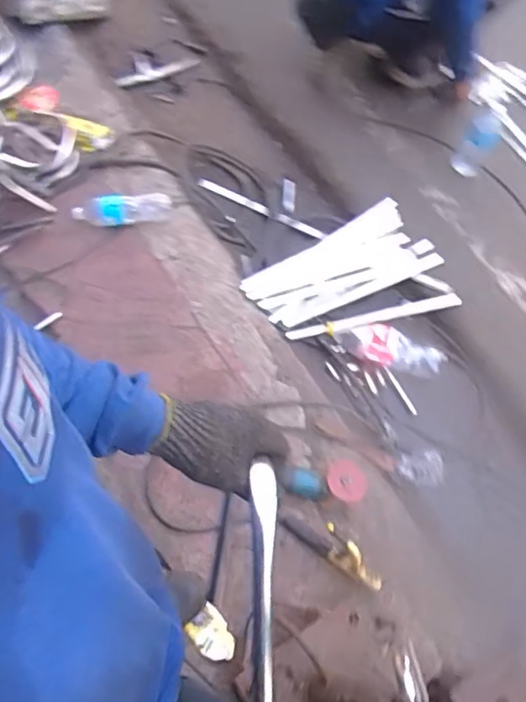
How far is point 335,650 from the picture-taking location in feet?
3.929

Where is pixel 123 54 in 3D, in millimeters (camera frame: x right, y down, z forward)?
(-474, -1004, 2108)

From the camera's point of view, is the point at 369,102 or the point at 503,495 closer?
the point at 503,495

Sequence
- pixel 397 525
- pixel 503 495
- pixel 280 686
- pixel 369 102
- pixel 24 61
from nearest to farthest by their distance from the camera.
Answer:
pixel 280 686 < pixel 397 525 < pixel 503 495 < pixel 24 61 < pixel 369 102

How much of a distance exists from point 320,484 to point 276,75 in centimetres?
140.8

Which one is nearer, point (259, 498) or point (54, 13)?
point (259, 498)

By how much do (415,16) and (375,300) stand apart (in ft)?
2.586

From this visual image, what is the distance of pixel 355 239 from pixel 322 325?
11.34 inches

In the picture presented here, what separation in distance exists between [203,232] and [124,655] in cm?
137.0

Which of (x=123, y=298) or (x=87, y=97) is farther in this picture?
(x=87, y=97)

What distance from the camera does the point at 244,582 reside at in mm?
1320

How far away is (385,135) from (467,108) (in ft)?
0.889

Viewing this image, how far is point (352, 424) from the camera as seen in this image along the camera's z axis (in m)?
1.556

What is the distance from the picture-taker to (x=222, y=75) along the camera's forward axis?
2.095 meters

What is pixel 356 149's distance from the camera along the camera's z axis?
1.972m

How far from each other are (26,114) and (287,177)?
77.8 centimetres

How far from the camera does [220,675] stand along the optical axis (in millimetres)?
1215

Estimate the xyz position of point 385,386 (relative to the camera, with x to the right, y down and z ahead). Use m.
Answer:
(0.346, 0.100, 1.710)

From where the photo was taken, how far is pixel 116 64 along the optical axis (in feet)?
6.957

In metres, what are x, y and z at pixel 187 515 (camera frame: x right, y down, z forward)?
(-0.172, 0.377, 1.382)

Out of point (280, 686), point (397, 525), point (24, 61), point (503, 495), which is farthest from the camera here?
point (24, 61)

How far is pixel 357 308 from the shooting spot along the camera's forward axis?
1.748 m

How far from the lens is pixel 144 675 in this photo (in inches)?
19.58
